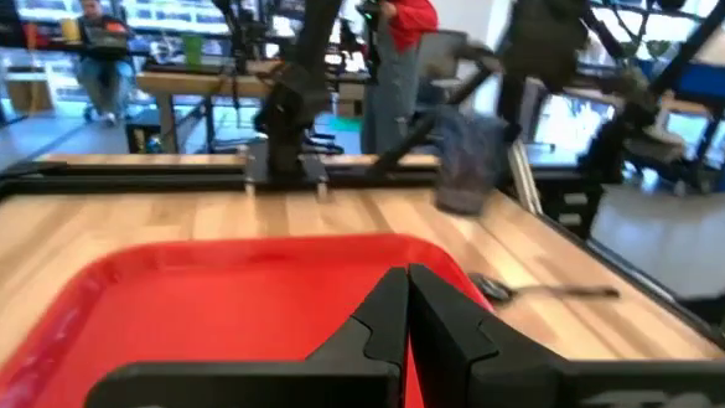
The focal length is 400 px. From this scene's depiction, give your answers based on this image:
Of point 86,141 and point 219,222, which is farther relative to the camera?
point 86,141

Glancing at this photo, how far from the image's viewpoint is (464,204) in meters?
0.587

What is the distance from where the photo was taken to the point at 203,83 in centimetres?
173.2

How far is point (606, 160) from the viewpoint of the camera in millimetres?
760

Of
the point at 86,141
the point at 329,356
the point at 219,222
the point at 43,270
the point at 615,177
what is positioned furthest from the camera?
the point at 86,141

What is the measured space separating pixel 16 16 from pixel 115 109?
88.8cm

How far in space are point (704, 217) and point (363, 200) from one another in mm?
3668

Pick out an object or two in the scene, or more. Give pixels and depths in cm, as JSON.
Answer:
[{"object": "cup", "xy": [470, 165], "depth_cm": 56.4}]

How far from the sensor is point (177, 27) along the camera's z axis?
3.670m

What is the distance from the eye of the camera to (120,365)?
0.972ft

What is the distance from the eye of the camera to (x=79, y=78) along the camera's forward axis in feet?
11.247

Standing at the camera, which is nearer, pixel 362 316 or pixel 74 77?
pixel 362 316

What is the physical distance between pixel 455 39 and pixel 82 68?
10.066ft

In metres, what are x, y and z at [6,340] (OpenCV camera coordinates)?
(-0.276, 0.106, 0.310)

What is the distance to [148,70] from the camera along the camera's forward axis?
69.67 inches

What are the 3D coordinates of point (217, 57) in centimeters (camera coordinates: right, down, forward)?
(-69.3, -69.9, 193.5)

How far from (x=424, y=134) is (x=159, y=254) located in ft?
1.419

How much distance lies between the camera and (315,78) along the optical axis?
0.562 m
